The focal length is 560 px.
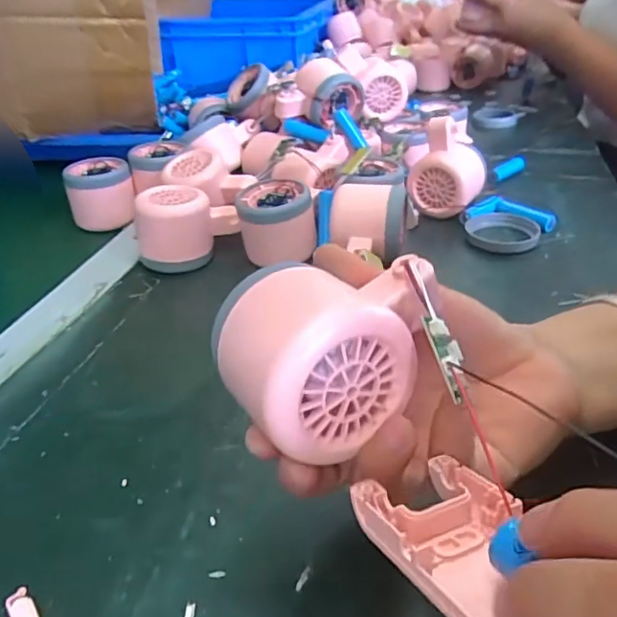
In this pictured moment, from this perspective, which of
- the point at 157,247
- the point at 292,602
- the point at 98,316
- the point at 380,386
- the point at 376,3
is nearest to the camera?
the point at 380,386

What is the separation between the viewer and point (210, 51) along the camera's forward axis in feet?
2.851

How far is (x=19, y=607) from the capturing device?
0.714 ft

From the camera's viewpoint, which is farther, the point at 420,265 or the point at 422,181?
the point at 422,181

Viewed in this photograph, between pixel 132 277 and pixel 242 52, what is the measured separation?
0.573 metres

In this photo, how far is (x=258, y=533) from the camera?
244 millimetres

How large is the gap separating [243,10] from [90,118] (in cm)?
74.4

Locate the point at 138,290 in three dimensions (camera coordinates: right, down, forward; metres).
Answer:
(-0.127, -0.013, 0.418)

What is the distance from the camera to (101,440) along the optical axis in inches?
11.49

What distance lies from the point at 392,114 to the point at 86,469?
46.1cm

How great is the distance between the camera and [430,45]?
1.011 meters

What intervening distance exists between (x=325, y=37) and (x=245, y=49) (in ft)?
0.568

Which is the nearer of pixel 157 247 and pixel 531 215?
pixel 157 247

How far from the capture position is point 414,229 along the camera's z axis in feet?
1.597

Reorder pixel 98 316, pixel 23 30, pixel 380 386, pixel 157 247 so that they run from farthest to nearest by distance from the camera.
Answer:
pixel 23 30
pixel 157 247
pixel 98 316
pixel 380 386

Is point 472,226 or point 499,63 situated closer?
point 472,226

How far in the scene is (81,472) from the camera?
10.81 inches

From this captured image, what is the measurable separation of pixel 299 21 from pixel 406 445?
2.774 ft

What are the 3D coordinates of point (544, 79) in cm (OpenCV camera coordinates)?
(40.5, -39.4, 96.1)

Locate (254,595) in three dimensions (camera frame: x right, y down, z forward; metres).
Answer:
(-0.021, 0.113, 0.220)

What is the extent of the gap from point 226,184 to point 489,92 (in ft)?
2.000

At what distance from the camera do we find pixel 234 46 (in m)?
0.860

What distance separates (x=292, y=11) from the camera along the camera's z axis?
120.9cm
